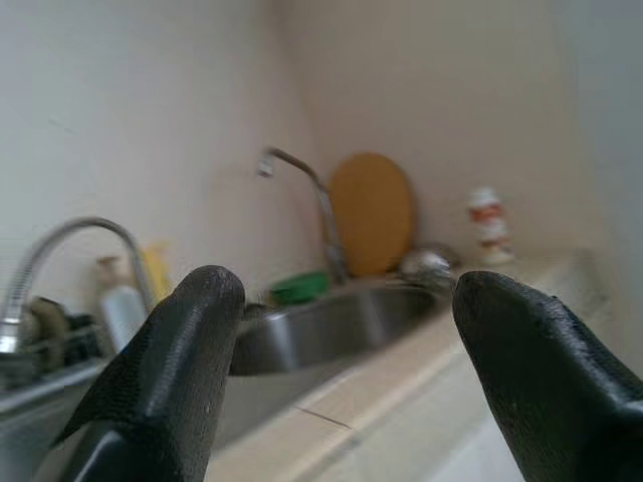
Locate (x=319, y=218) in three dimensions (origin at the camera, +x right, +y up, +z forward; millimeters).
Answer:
(-8, 63, 1012)

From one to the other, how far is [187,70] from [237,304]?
895mm

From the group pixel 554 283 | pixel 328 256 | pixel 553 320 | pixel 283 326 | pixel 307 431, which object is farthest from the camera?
pixel 328 256

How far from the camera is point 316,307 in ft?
2.69

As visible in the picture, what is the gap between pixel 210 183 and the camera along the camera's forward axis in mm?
864

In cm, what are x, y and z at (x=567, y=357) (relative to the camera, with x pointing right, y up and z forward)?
(3.9, -1.8, 6.5)

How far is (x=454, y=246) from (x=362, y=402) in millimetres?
546

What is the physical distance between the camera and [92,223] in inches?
23.61

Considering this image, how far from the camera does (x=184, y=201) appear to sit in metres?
0.83

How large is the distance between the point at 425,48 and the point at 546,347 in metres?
0.86

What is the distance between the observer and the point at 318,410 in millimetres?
366

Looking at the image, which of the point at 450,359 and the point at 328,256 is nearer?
the point at 450,359

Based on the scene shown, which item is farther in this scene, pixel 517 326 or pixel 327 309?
pixel 327 309

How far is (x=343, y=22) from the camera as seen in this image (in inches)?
34.76

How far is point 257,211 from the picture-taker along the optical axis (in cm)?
92.1

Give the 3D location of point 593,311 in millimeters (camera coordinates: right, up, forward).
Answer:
(415, -104, 621)

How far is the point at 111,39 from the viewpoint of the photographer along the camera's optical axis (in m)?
0.81

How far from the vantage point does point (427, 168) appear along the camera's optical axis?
838 millimetres

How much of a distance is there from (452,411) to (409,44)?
27.86 inches

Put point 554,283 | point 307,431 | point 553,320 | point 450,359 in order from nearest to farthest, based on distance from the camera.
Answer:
point 553,320, point 307,431, point 450,359, point 554,283

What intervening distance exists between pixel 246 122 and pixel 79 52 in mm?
343

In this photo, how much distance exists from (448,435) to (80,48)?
0.91m
